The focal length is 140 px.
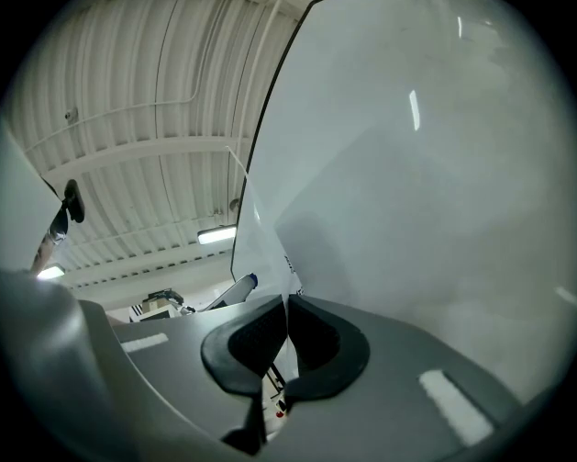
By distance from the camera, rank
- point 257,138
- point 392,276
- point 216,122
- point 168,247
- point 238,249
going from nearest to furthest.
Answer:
point 392,276 < point 257,138 < point 238,249 < point 216,122 < point 168,247

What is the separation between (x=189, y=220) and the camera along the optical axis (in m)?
1.66

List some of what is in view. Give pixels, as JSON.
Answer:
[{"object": "paper", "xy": [260, 243]}]

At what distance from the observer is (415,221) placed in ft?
0.33

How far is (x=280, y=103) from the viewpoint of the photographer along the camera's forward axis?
22.9 cm

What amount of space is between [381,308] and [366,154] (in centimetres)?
17.5

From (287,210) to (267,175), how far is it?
10.9cm

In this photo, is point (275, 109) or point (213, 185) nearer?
point (275, 109)

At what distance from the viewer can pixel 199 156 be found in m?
1.19

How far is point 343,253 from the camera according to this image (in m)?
0.17

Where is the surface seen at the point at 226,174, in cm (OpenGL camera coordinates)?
(-74.6, 67.0, -150.5)

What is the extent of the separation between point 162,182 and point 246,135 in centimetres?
104.0

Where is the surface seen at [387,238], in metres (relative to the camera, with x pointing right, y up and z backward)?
(0.102, -0.008, -0.125)

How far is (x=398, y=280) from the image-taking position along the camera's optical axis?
11.7 centimetres

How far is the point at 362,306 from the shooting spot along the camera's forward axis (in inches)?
5.99

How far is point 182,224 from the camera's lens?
5.346ft

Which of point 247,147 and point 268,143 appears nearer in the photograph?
point 268,143

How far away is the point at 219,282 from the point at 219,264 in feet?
1.13
